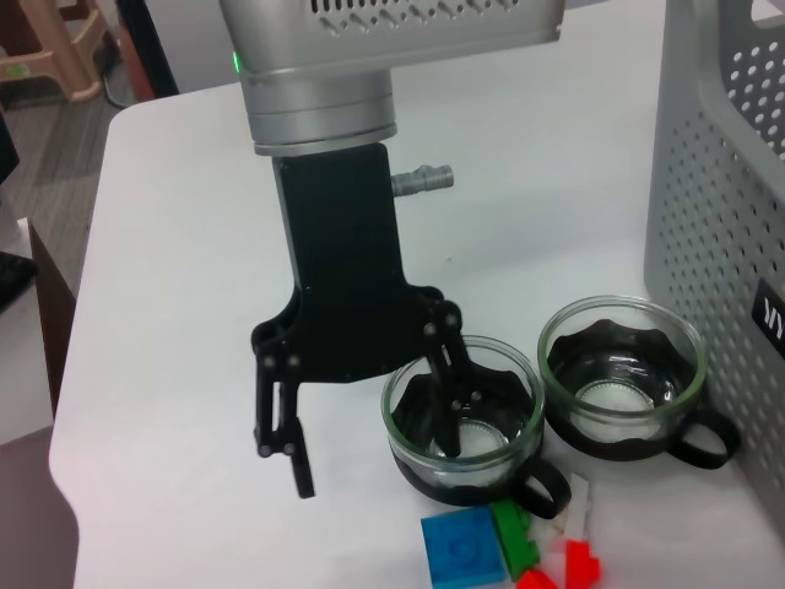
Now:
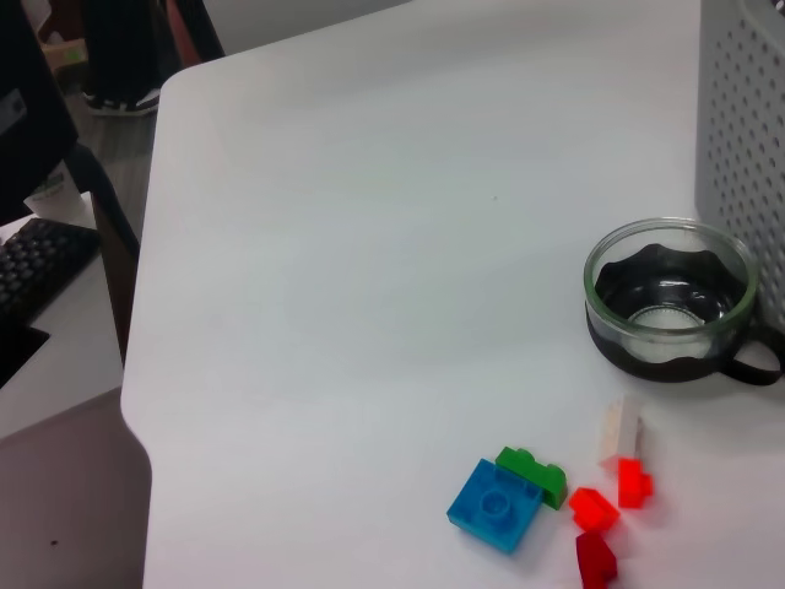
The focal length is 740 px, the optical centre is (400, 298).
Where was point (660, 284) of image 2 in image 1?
[610, 358]
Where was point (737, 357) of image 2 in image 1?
[685, 439]
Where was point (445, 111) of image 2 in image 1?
[402, 165]
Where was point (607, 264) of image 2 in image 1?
[560, 337]
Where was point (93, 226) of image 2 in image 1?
[29, 255]
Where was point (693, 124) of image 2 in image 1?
[643, 196]
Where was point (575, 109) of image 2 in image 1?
[530, 173]
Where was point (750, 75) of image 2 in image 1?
[706, 166]
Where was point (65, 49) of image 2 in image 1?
[8, 64]
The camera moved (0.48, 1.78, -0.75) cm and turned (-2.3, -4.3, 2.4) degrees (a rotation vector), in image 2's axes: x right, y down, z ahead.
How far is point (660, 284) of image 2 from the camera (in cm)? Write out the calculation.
In image 1: (610, 358)
Lens distortion: small
With the camera's turn undone = (610, 358) rotated by (2.3, 4.3, -2.4) degrees = (673, 319)
Disparity in y = 319 − 284 = 35 px
Pixels from centre = 319 − 298 = 21 px
Depth = (focal length × move down − pixels from centre × move ahead) / disparity = (740 × 1.78 − 21 × (-0.75)) / 35 = (1317.2 − (-15.75)) / 35 = 1332.95 / 35 = 38.1 cm
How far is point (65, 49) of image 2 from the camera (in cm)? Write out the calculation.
In image 1: (8, 64)
Lens distortion: small
With the camera's turn undone = (8, 64) rotated by (2.3, 4.3, -2.4) degrees = (62, 55)
Disparity in y = 55 − 49 = 6 px, too small to triangulate
Estimated depth ≈ 248.8 cm
